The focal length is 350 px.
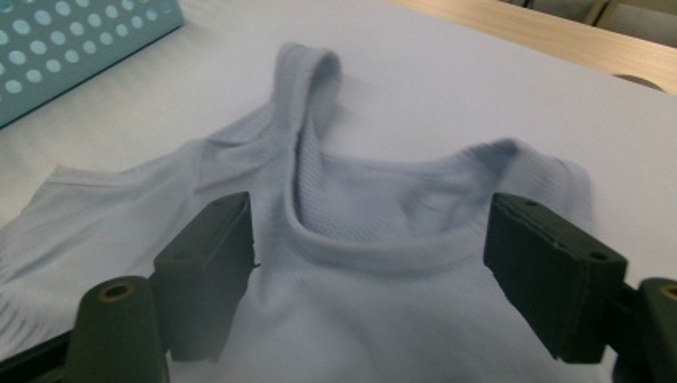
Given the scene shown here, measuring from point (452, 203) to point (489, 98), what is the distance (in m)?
0.10

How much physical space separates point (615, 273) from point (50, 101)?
363 mm

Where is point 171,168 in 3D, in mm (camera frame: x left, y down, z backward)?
(110, -15, -229)

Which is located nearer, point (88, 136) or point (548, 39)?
point (88, 136)

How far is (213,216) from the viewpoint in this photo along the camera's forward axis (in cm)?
8.5

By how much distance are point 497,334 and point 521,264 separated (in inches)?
3.75

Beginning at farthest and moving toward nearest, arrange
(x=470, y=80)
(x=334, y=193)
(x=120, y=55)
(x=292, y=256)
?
(x=120, y=55) → (x=470, y=80) → (x=334, y=193) → (x=292, y=256)

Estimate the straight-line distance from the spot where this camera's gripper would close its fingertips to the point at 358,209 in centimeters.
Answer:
9.2

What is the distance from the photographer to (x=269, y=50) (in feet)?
0.99

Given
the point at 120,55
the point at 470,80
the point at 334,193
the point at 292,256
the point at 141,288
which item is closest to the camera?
the point at 141,288

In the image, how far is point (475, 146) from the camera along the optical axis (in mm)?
222

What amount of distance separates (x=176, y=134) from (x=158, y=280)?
208mm

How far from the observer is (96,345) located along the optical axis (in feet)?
0.17

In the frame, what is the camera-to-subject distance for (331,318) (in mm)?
169

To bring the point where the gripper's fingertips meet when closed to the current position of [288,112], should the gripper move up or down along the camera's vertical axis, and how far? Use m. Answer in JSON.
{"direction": "up", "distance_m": 0.061}

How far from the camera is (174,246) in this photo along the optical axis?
71mm

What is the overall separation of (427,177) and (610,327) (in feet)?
0.50

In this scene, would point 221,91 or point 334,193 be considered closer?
point 334,193

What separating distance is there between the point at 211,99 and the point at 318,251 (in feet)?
0.52

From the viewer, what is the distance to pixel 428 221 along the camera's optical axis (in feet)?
0.65

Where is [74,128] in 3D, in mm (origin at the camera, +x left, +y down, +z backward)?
(196, -47, -256)

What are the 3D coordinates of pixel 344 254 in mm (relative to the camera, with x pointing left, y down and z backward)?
(-3, 34, -187)

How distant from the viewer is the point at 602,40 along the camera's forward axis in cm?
31.8

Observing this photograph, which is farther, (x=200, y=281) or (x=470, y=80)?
(x=470, y=80)

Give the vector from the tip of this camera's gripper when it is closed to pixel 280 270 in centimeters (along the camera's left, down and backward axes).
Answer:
(3.9, 3.6, -7.2)

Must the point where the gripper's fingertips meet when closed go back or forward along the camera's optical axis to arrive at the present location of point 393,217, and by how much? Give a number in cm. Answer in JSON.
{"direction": "forward", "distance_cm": 8.7}

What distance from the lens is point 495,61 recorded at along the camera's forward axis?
277mm
